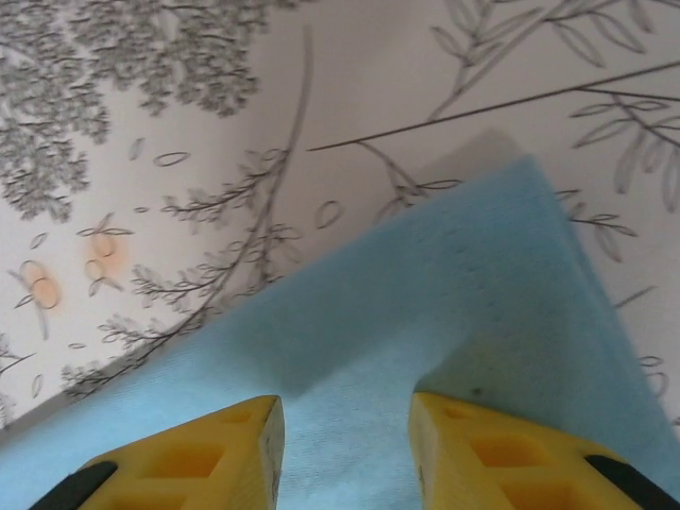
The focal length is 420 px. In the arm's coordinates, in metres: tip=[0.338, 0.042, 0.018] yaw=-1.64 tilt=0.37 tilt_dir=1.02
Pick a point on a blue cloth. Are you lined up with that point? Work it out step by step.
Blue cloth: at (425, 340)
Going straight down, the gripper lands at: (352, 405)
Gap right in the image ≈ 0.016 m
Gap up in the image ≈ 0.018 m
Image right, in the arm's axes = (cos(yaw), sin(yaw)) = (cos(-1.64), sin(-1.64)) = (-0.069, -0.998)
Image up, in the arm's axes = (-sin(yaw), cos(yaw)) = (0.998, -0.069)
Move = gap right × image right + gap up × image up = 0.016 × (-0.069, -0.998) + 0.018 × (0.998, -0.069) = (0.017, -0.017) m
New position = tip + move = (0.338, 0.042) + (0.017, -0.017) = (0.355, 0.025) m
Distance to move = √(0.017² + (-0.017)²) = 0.024 m
Lined up (within 0.02 m)? 0.024 ≥ 0.02, so no
